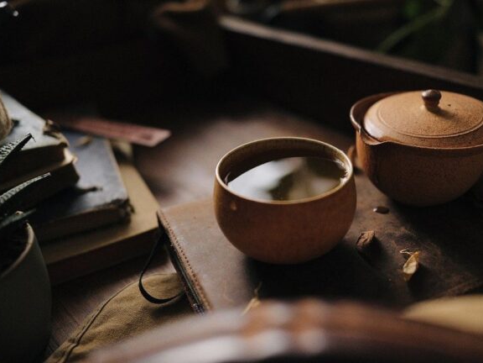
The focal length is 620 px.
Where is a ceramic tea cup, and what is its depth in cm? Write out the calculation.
Location: (283, 216)
Opposite edges: (214, 194), (353, 214)
Span in the image = √((353 - 214)² + (214 - 194)²) = 140 px
Real span ≈ 7.7 cm
Depth = focal length × real span / span in the image = 620 × 7.7 / 140 = 34.1 cm
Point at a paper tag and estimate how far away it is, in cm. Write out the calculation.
Location: (119, 130)
Opposite edges: (60, 122), (167, 138)
Span in the image = √((167 - 60)² + (138 - 122)²) = 108 px
Real span ≈ 9.8 cm
Depth = focal length × real span / span in the image = 620 × 9.8 / 108 = 56.3 cm
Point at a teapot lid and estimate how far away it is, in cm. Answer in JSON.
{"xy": [433, 120], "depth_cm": 37.9}
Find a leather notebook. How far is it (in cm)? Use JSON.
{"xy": [370, 270], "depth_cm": 36.0}
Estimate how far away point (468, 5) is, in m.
0.69
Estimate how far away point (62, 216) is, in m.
0.42
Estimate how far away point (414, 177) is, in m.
0.38
